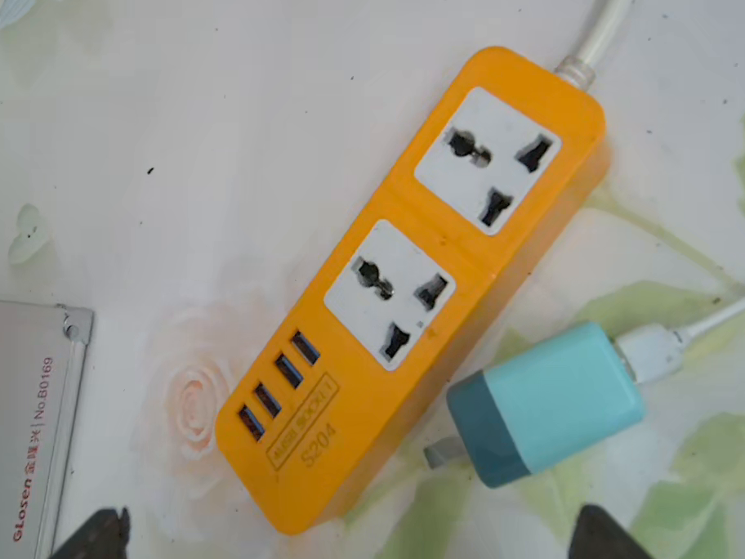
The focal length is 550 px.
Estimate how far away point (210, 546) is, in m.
0.222
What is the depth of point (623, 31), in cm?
19.0
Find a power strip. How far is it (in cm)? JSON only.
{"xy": [503, 163], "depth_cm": 16.8}
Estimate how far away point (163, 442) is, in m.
0.243
